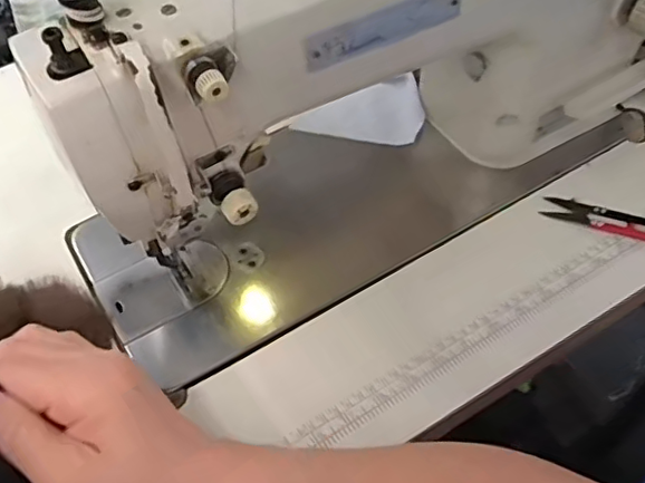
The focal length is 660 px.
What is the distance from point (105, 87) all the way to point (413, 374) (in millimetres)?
276

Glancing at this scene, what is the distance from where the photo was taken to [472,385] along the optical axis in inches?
17.72

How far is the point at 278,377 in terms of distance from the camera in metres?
0.448

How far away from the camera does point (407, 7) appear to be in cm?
38.5

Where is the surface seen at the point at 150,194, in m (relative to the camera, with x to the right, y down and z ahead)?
(-0.100, -0.027, 0.379)

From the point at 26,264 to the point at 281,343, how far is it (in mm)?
381

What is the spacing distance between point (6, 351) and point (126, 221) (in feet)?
0.419

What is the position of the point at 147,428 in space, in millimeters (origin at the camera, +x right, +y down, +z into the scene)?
(-73, 78, 269)

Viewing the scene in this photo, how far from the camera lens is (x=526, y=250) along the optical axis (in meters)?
0.544

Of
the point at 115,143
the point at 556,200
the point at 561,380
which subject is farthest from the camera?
the point at 561,380

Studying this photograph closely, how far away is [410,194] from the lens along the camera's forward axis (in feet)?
2.063

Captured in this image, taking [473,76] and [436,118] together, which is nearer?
[473,76]

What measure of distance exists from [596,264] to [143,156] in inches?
13.61

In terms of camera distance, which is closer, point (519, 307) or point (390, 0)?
point (390, 0)

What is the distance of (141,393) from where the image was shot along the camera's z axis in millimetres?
273

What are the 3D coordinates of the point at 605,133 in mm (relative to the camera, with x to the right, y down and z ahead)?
(245, -94, 584)

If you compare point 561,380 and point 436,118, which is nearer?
point 436,118

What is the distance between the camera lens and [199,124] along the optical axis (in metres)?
0.356

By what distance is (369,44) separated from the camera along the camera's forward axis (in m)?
0.386

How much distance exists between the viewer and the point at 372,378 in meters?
0.458

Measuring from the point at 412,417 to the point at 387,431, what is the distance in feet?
0.069

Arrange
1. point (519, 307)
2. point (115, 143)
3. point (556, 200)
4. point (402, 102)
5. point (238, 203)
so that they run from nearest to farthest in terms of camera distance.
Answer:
point (115, 143)
point (238, 203)
point (519, 307)
point (556, 200)
point (402, 102)

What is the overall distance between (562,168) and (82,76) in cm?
40.2
